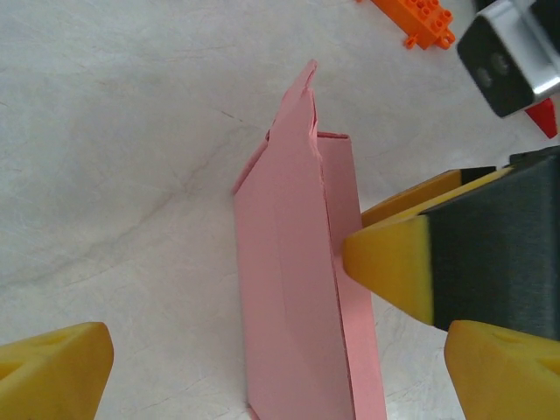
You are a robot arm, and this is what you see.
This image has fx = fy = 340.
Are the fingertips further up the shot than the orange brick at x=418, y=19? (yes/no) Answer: No
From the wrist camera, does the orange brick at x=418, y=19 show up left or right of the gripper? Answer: Right
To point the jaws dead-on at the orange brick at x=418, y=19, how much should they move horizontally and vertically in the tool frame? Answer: Right 13.0 centimetres, up 9.3 centimetres
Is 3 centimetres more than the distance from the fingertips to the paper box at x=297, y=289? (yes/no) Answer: No
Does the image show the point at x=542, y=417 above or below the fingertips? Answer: Below
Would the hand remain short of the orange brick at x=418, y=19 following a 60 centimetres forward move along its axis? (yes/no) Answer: No
